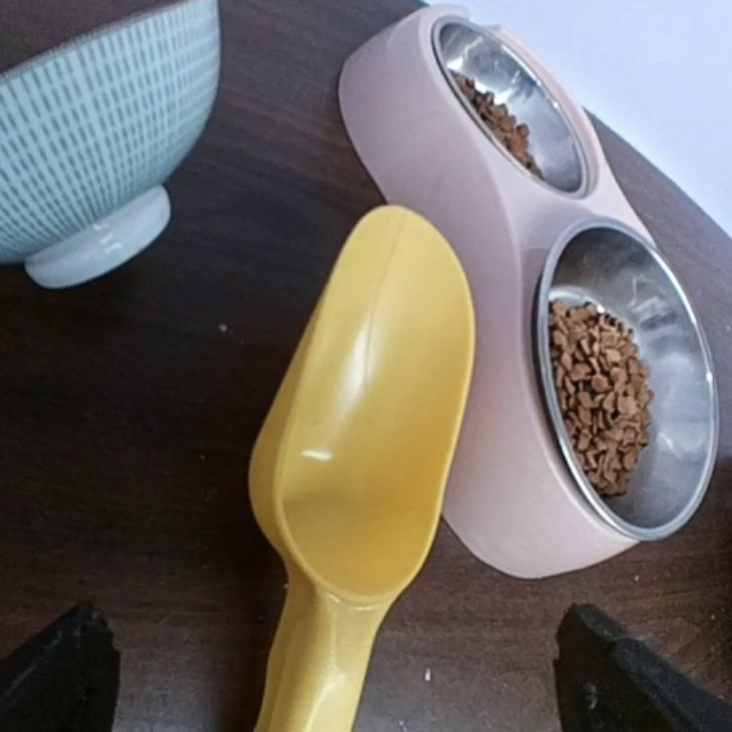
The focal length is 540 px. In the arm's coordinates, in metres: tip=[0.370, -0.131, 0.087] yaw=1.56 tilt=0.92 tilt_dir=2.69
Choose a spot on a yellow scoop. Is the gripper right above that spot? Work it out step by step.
Yellow scoop: pixel (358, 434)
Where the gripper would land: (217, 610)
Error right in the image ≈ 0.025 m
Error up in the image ≈ 0.051 m
Image right, in the arm's axes = (cos(yaw), sin(yaw)) = (cos(1.56), sin(1.56)) = (0.011, 1.000)
Image up, in the arm's axes = (-sin(yaw), cos(yaw)) = (-1.000, 0.011)
Move = error right × image right + error up × image up = 0.025 × (0.011, 1.000) + 0.051 × (-1.000, 0.011) = (-0.051, 0.026) m
Goal = tip + move = (0.370, -0.131) + (-0.051, 0.026) = (0.319, -0.105) m
Length of the move = √((-0.051)² + 0.026²) = 0.057 m
Lined up (within 0.02 m)? 0.057 ≥ 0.02, so no
